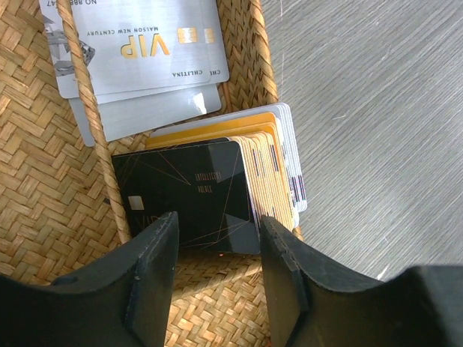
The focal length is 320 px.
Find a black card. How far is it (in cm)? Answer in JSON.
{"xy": [186, 179], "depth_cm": 15.9}
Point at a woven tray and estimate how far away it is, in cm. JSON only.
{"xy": [25, 215], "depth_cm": 18.1}
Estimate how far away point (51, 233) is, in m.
0.186
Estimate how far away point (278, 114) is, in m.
0.149
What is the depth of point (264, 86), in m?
0.155
